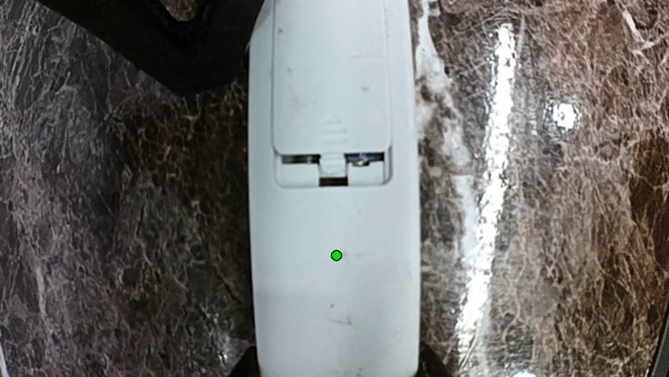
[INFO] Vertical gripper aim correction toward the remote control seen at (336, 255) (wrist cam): up
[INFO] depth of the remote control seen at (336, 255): 7.8 cm
